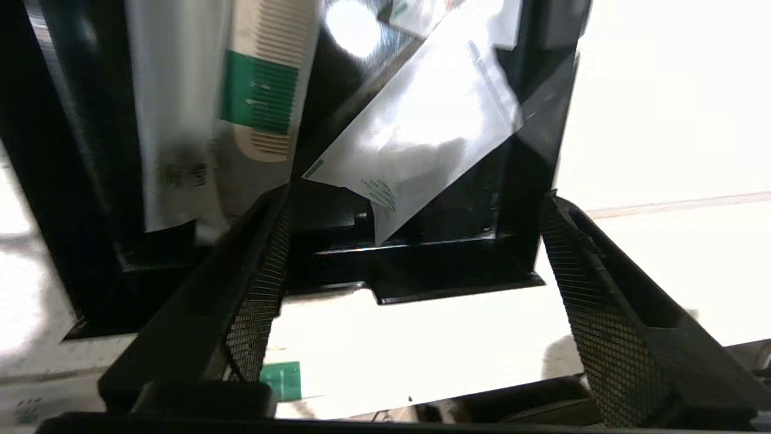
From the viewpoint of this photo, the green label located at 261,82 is 6.5 in away.
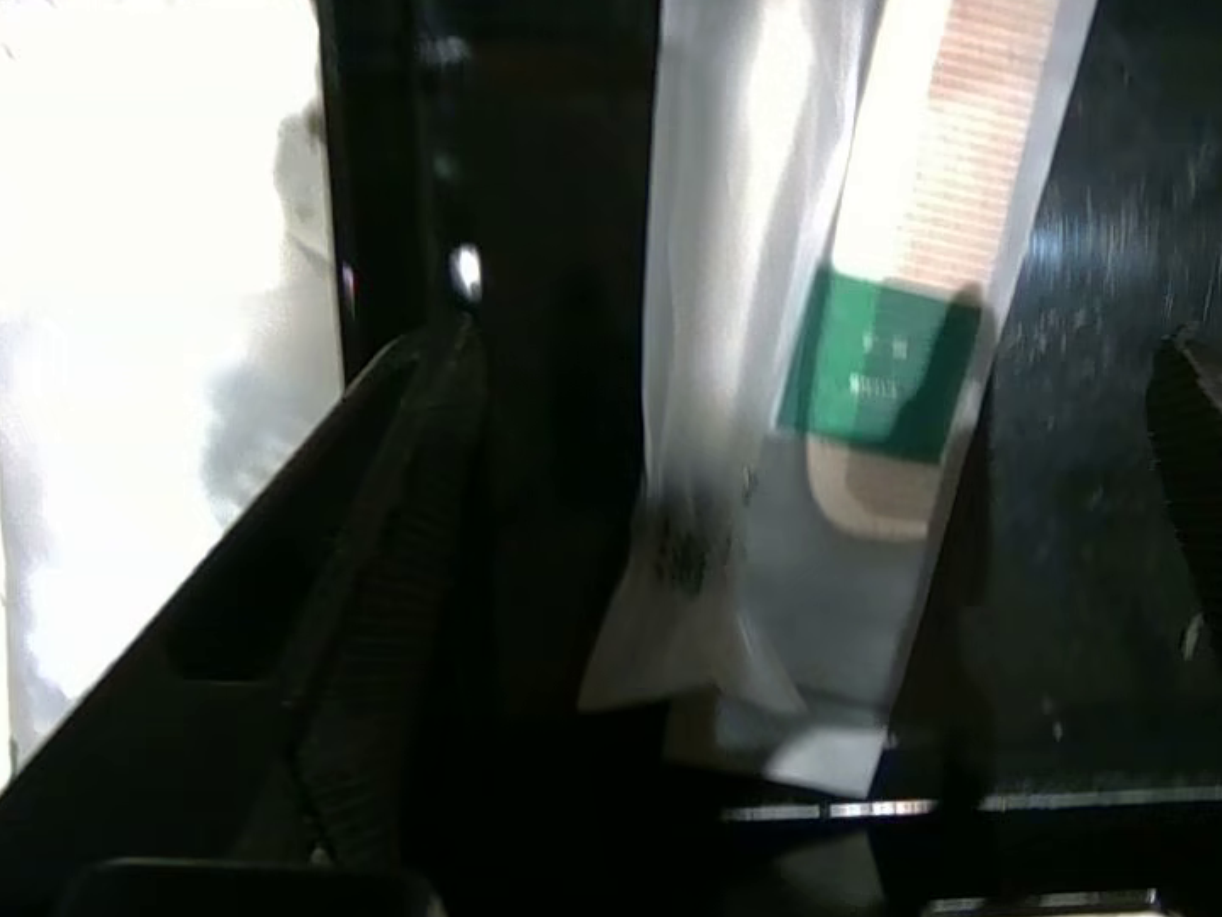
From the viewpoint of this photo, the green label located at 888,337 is 7.4 in away.
